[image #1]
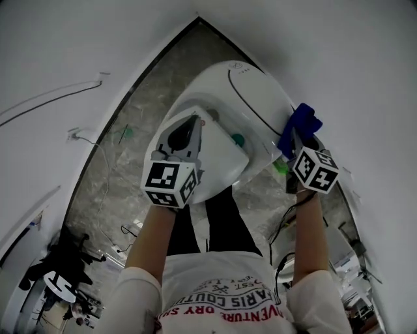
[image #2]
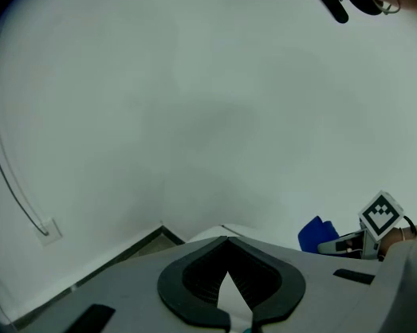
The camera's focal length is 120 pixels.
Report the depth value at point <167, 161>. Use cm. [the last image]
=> Its depth is about 67.8 centimeters.
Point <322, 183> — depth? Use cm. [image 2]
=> Point <322, 183> sits about 34.3 centimeters away.
